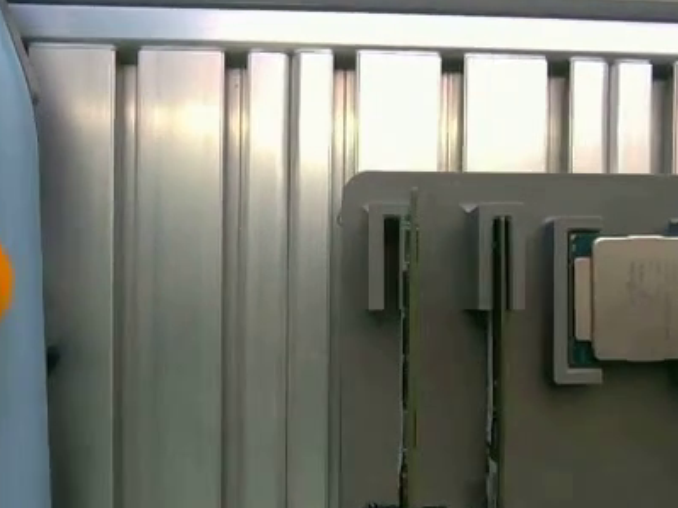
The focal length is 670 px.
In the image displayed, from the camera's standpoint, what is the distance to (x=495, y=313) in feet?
0.721

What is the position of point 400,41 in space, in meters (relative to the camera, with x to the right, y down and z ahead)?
(0.023, -0.078, 0.255)

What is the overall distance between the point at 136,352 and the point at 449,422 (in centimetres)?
11.8

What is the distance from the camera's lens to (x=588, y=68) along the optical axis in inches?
9.95

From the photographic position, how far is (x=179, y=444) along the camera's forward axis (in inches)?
9.70

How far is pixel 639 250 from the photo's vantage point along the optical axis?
0.224 metres

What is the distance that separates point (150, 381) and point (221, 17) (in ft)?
0.449

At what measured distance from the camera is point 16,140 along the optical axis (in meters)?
0.218

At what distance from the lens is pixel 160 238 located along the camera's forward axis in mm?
253

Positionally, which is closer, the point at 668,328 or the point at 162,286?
the point at 668,328

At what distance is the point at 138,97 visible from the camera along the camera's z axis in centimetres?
25.8

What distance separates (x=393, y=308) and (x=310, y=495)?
77mm

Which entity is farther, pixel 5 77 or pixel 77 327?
pixel 77 327

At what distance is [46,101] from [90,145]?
0.074 feet

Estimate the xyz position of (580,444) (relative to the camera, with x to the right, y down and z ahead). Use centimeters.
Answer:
(8.7, 6.9, 23.2)

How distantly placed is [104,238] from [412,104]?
0.124m

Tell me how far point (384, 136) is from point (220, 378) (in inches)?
4.25

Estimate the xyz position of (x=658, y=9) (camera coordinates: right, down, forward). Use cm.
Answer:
(12.2, -9.3, 25.6)

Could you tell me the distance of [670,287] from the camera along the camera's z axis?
22.2 cm

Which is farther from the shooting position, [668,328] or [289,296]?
[289,296]

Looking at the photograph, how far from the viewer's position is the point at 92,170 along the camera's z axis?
254mm
